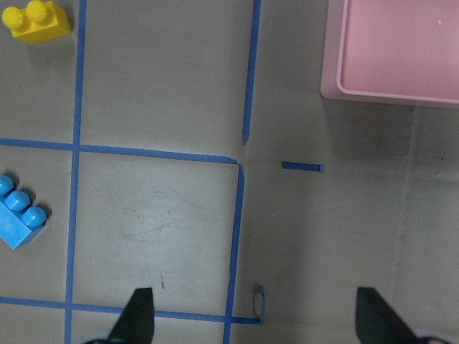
Question: how far till the fingertips are even with the blue block near (18,215)
Answer: ~29.6 cm

Question: how far till the fingertips are even with the yellow block near (36,22)
Answer: ~27.8 cm

Question: How far do I need to slide sideways to line up with the blue block near (18,215)?
Answer: left by 31.1 cm

Question: Sideways distance, fingertips to the yellow block near (36,22)?
Answer: left by 25.8 cm

